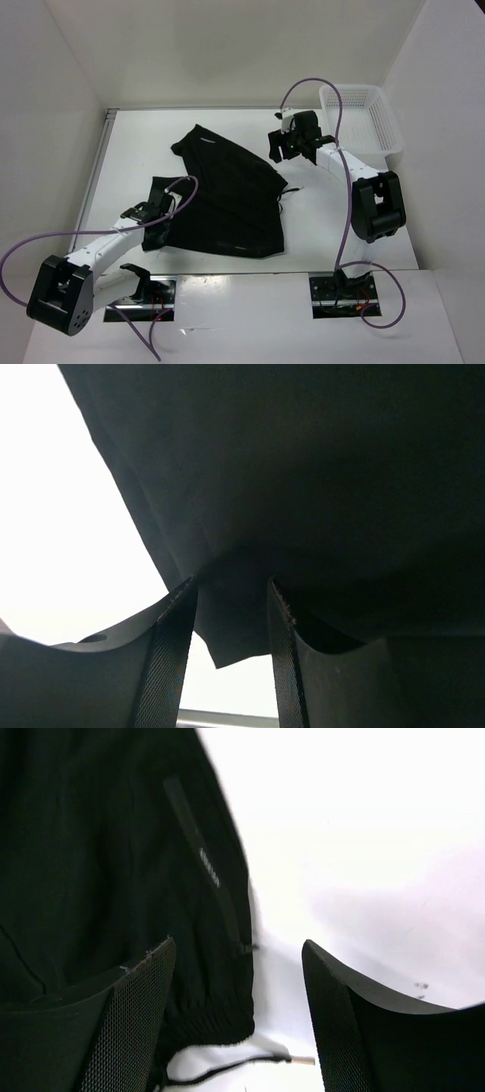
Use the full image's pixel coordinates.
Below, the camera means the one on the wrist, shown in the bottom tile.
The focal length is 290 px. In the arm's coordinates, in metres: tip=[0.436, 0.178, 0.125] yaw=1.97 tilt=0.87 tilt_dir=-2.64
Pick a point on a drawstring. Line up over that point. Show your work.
Drawstring: at (225, 1068)
Where the gripper would land: (257, 932)
Error right in the picture ≈ -0.029 m
Error up in the picture ≈ -0.125 m
Picture right, in the arm's axes = (cos(yaw), sin(yaw)) = (cos(1.97), sin(1.97)) = (-0.389, 0.921)
Picture up, in the arm's axes = (-sin(yaw), cos(yaw)) = (-0.921, -0.389)
Move = error right · picture right + error up · picture up = -0.029 · (-0.389, 0.921) + (-0.125) · (-0.921, -0.389) = (0.126, 0.022) m
Goal = tip + move = (0.436, 0.178) + (0.126, 0.022) = (0.562, 0.200) m
Distance to move = √(0.126² + 0.022²) = 0.128 m
Lined up before the move (within 0.02 m)? 0.128 ≥ 0.02, so no
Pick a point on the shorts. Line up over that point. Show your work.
Shorts: at (107, 842)
Where the gripper would land: (257, 932)
Error right in the picture ≈ -0.127 m
Error up in the picture ≈ 0.079 m
Picture right, in the arm's axes = (cos(yaw), sin(yaw)) = (cos(1.97), sin(1.97)) = (-0.389, 0.921)
Picture up, in the arm's axes = (-sin(yaw), cos(yaw)) = (-0.921, -0.389)
Move = error right · picture right + error up · picture up = -0.127 · (-0.389, 0.921) + 0.079 · (-0.921, -0.389) = (-0.023, -0.148) m
Goal = tip + move = (0.436, 0.178) + (-0.023, -0.148) = (0.413, 0.030) m
Distance to move = √((-0.023)² + (-0.148)²) = 0.150 m
Lined up before the move (within 0.02 m)? 0.150 ≥ 0.02, so no
